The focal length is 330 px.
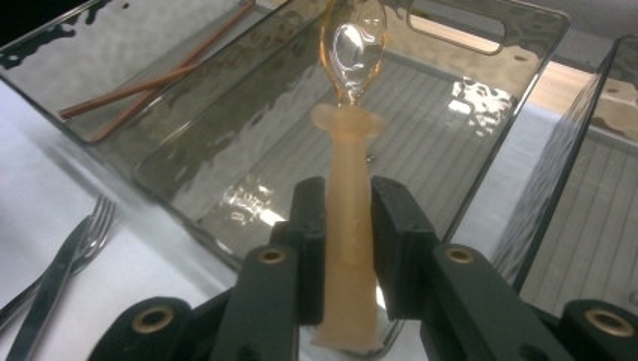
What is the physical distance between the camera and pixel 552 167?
0.18m

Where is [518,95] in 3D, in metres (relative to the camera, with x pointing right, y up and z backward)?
(0.174, 0.074, -0.282)

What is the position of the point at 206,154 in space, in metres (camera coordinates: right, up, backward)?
(-0.073, 0.017, -0.214)

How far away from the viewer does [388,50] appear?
0.33 metres

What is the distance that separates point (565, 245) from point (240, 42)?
0.26 metres

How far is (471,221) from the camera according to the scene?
0.23m

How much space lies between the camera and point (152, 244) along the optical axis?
234 millimetres

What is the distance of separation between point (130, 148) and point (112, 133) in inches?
0.59

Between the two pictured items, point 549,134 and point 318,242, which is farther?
point 549,134

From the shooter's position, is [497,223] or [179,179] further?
[497,223]

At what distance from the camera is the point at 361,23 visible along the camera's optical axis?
0.12 m

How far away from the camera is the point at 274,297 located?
0.06 meters

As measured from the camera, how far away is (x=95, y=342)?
0.20 m

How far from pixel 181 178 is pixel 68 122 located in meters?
0.18

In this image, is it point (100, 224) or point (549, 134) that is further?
point (549, 134)

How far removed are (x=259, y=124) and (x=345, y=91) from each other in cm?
14.6

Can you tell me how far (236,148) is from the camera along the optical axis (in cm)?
23.7

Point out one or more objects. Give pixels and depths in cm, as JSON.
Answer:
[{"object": "pale orange plastic spoon", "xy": [351, 187], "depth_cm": 8.6}]
